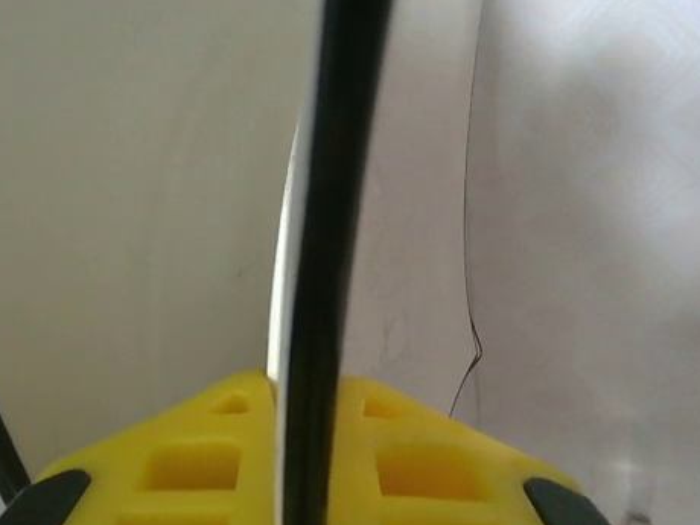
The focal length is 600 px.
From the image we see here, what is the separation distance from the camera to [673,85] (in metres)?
0.299

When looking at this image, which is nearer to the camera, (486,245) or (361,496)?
(361,496)

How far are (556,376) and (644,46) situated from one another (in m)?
0.211

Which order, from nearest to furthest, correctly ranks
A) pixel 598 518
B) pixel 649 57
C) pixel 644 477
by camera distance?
pixel 598 518 < pixel 649 57 < pixel 644 477

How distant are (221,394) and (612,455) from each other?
398 mm

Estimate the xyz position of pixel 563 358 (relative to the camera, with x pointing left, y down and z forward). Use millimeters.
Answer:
(-136, 61, 396)

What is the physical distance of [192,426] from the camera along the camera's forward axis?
75 millimetres

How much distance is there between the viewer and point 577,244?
357 mm

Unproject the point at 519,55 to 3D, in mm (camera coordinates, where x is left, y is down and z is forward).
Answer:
(-91, -111, 321)

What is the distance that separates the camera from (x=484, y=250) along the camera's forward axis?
38.3cm

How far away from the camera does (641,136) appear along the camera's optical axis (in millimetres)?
316

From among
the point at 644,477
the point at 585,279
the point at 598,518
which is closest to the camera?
the point at 598,518

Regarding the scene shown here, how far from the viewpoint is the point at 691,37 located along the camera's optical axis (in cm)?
28.6

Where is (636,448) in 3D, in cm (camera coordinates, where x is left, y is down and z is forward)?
(-18.4, 11.9, 40.5)

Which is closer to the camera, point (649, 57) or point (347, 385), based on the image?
point (347, 385)

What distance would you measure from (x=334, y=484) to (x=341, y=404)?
1.8 cm

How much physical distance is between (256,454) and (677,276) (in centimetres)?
33.3

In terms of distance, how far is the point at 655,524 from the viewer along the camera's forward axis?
1.397ft

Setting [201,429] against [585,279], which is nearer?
[201,429]

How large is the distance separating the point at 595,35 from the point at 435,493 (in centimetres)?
29.0

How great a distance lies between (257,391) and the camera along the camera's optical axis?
0.281 ft

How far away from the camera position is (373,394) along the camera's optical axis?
8.7 cm
